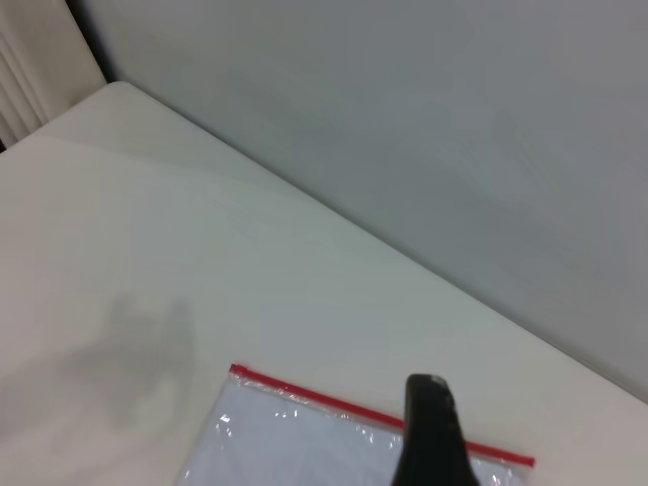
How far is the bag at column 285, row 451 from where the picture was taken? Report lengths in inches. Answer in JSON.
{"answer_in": 24.3}
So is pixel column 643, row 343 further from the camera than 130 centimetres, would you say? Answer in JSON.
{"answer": false}
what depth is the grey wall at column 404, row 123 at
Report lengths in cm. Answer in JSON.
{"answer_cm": 55.0}
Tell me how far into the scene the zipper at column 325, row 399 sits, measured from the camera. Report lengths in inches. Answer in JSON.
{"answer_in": 25.2}
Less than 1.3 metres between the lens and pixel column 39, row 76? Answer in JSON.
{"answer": true}
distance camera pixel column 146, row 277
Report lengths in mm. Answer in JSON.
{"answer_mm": 754}
